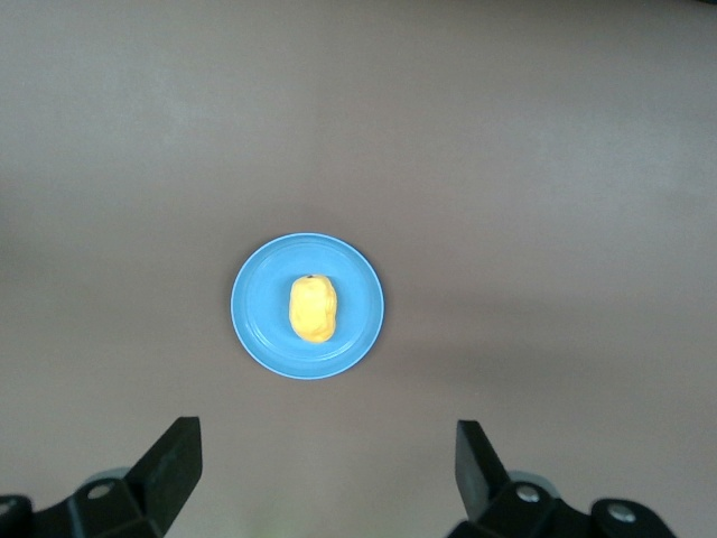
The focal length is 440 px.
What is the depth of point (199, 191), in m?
0.556
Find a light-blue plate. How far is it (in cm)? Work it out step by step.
Pixel: (287, 258)
Endpoints: (231, 306), (383, 306)
Apparent span = 383 - 231 = 152 px
True span ≈ 20.0 cm
Depth = focal length * true span / apparent span = 440 * 20.0 / 152 = 57.9 cm
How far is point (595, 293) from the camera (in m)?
0.605
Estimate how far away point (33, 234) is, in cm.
55.7
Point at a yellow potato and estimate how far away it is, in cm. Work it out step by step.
Pixel: (312, 305)
Endpoints: (313, 275), (313, 342)
Apparent span = 342 - 275 = 67 px
True span ≈ 8.8 cm
Depth = focal length * true span / apparent span = 440 * 8.8 / 67 = 57.8 cm
